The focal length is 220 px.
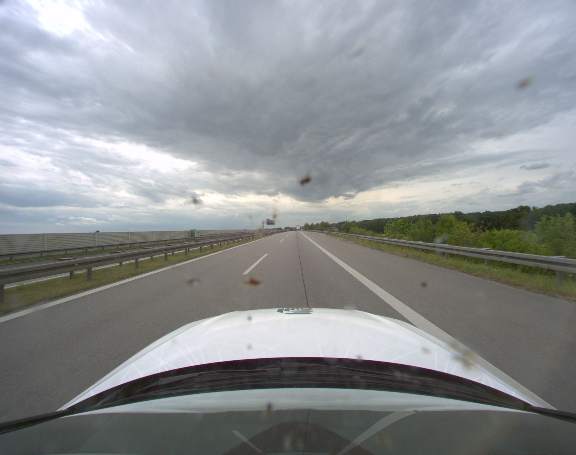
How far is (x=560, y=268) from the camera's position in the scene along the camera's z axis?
4.94m

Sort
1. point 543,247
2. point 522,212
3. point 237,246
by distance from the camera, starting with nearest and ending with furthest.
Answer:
point 543,247, point 237,246, point 522,212

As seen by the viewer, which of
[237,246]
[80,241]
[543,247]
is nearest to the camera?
[543,247]

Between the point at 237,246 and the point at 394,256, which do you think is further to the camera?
the point at 237,246

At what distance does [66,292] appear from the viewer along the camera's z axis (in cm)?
549

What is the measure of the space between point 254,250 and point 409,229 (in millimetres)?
18195

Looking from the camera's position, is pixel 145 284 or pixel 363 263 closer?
pixel 145 284

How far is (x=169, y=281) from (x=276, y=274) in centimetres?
327

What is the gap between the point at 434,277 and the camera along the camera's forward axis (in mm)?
6337

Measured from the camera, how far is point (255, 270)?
7891mm

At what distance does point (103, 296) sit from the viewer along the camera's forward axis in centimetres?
521

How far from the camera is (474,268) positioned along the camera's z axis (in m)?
6.92

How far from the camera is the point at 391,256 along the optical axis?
35.8 ft

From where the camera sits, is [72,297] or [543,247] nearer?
[72,297]

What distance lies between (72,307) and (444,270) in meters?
10.1

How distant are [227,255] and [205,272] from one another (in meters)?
5.06

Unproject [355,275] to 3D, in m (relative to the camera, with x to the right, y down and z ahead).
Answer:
(2.02, 1.54, 6.87)

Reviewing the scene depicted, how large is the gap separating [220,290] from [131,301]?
73.5 inches

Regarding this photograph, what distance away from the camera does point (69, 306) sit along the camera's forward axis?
4.56 m

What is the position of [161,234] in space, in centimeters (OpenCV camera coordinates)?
(-2279, 136, 3761)

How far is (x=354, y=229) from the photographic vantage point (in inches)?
1585

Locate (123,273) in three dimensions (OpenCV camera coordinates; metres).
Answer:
(-6.12, 1.69, 7.80)

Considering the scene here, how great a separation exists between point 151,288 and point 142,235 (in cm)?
3310
